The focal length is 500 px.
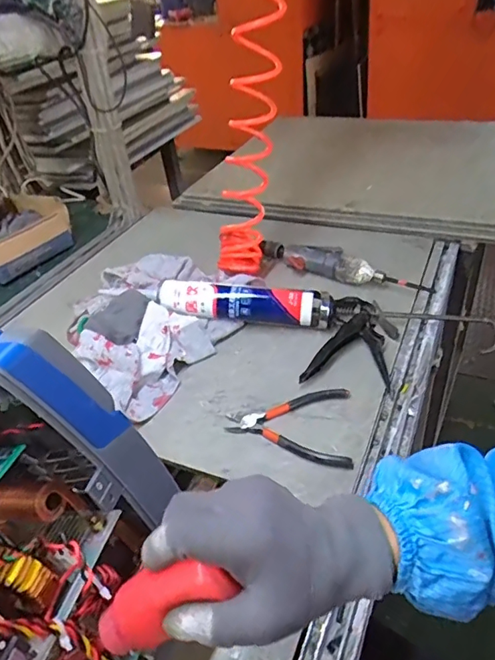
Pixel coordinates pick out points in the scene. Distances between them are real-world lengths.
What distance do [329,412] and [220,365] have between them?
6.80 inches

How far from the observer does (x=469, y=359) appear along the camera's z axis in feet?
5.909

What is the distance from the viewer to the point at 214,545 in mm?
276

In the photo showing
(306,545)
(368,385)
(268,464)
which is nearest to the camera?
(306,545)

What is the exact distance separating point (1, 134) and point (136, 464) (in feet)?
3.652

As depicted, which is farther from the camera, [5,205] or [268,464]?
[5,205]

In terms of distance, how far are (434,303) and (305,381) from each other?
0.276 meters

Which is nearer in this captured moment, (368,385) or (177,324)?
(368,385)

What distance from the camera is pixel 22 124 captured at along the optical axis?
132.0 cm

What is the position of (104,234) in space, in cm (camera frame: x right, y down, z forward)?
(-32.3, -21.5, 113.6)

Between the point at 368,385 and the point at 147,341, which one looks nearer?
the point at 368,385

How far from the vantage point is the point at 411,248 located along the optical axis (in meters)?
0.959

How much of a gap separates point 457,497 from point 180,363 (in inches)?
17.84

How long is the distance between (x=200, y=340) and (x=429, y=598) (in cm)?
47.4

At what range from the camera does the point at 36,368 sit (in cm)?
30.3

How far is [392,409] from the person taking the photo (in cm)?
61.6

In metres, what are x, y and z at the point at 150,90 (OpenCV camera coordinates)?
(-0.368, -0.911, 1.919)

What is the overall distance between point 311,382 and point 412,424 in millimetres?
134

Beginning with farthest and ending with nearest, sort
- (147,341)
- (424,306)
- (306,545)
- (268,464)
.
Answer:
(424,306), (147,341), (268,464), (306,545)

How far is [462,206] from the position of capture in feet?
3.114

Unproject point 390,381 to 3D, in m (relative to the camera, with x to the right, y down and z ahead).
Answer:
(0.183, 0.065, 0.642)

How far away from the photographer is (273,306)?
740mm

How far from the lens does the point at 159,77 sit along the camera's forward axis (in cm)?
188.5
